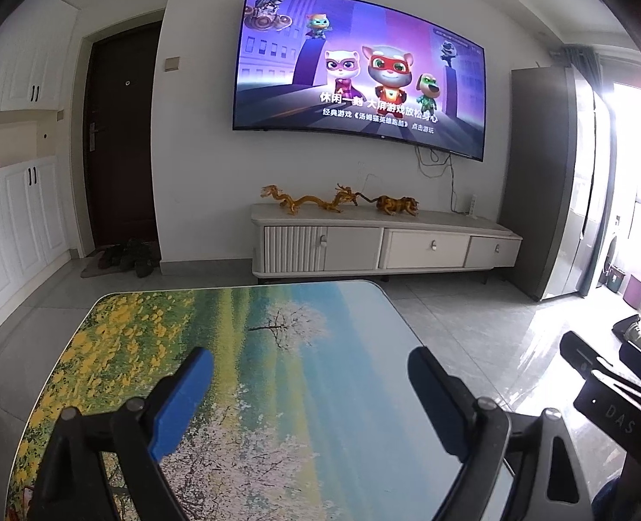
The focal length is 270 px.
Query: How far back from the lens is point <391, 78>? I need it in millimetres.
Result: approximately 1162 mm
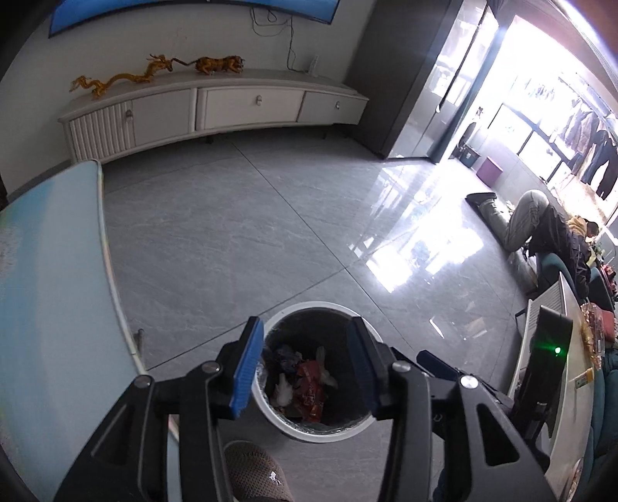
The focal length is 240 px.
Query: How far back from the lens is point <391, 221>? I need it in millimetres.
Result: approximately 1126 mm
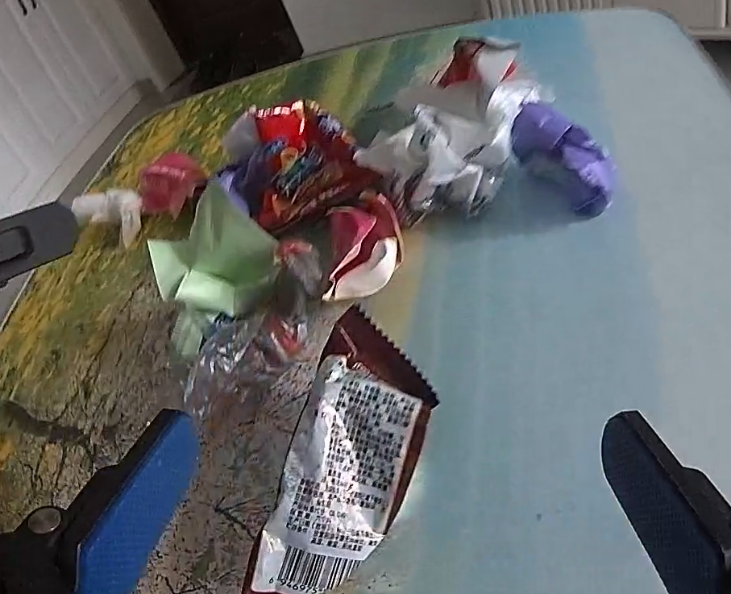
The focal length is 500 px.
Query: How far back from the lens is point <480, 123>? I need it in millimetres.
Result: approximately 210 mm
